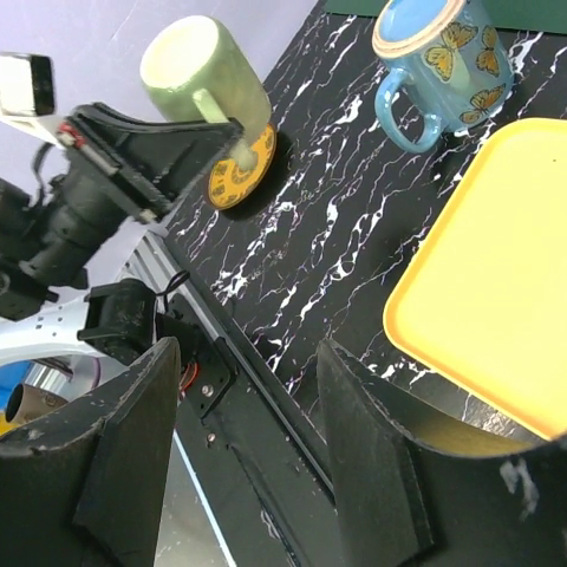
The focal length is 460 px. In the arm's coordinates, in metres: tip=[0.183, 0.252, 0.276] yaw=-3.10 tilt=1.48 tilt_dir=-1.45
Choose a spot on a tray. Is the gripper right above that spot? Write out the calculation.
Tray: at (509, 300)
Where the gripper would land: (519, 470)
Gap right in the picture ≈ 0.030 m (measured parallel to the ground, though from here the point appears left of the landing spot)
Gap up in the picture ≈ 0.118 m
Picture right, in the arm's axes = (cos(yaw), sin(yaw)) = (cos(-3.10), sin(-3.10)) = (-0.999, -0.042)
Picture up, in the arm's axes = (-sin(yaw), cos(yaw)) = (0.042, -0.999)
Move = gap right × picture right + gap up × picture up = 0.030 × (-0.999, -0.042) + 0.118 × (0.042, -0.999) = (-0.025, -0.119) m
Target = tip + move = (0.183, 0.252) + (-0.025, -0.119) = (0.158, 0.133) m
Distance to move = √((-0.025)² + (-0.119)²) = 0.122 m
Lined up (within 0.02 m)? 0.122 ≥ 0.02, so no
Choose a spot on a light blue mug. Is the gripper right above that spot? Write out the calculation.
Light blue mug: at (441, 50)
Where the gripper would land: (519, 470)
Gap right in the picture ≈ 0.065 m (measured parallel to the ground, though from here the point appears left of the landing spot)
Gap up in the picture ≈ 0.294 m
Picture right, in the arm's axes = (cos(yaw), sin(yaw)) = (cos(-3.10), sin(-3.10)) = (-0.999, -0.042)
Picture up, in the arm's axes = (-sin(yaw), cos(yaw)) = (0.042, -0.999)
Move = gap right × picture right + gap up × picture up = 0.065 × (-0.999, -0.042) + 0.294 × (0.042, -0.999) = (-0.053, -0.296) m
Target = tip + move = (0.183, 0.252) + (-0.053, -0.296) = (0.130, -0.044) m
Distance to move = √((-0.053)² + (-0.296)²) = 0.301 m
Lined up (within 0.02 m)? 0.301 ≥ 0.02, so no
